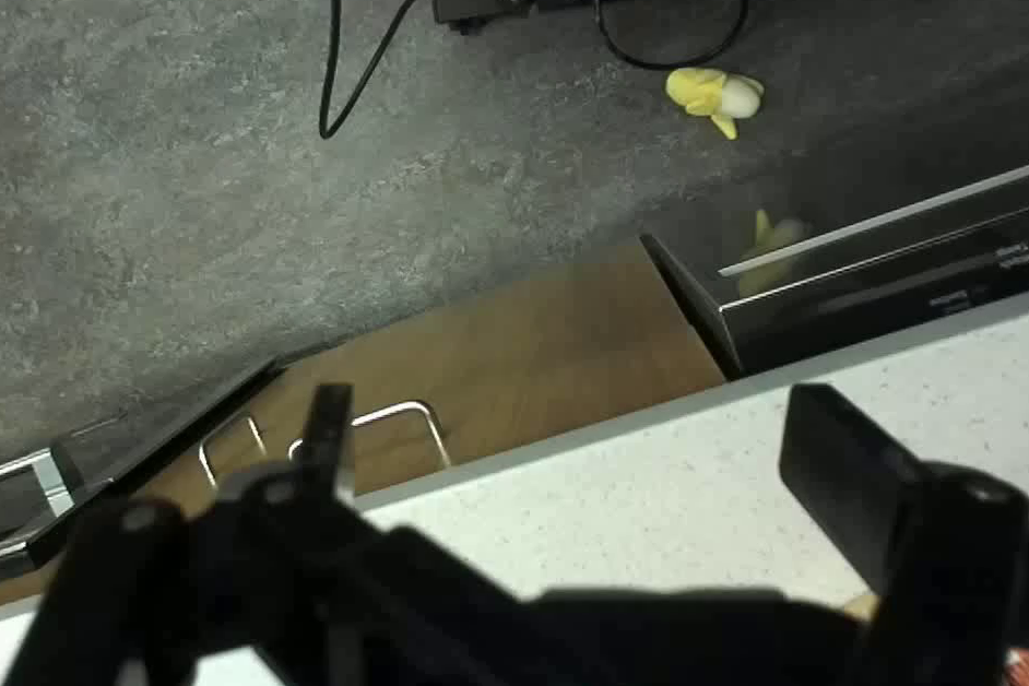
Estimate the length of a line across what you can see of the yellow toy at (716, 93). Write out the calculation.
Physical span ≈ 11.9 cm
Endpoints: (678, 69), (751, 115)
Span in pixels = √((751 − 678)² + (115 − 69)²) = 86 px
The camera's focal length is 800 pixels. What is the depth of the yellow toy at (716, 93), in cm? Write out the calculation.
Depth = focal length × physical span ÷ span in pixels = 800 × 11.9 ÷ 86 = 110.7 cm
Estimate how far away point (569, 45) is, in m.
1.165
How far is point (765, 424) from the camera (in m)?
0.366
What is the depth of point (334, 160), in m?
1.269
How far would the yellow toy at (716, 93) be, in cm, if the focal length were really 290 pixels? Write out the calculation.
Depth = focal length × physical span ÷ span in pixels = 290 × 11.9 ÷ 86 = 40.1 cm
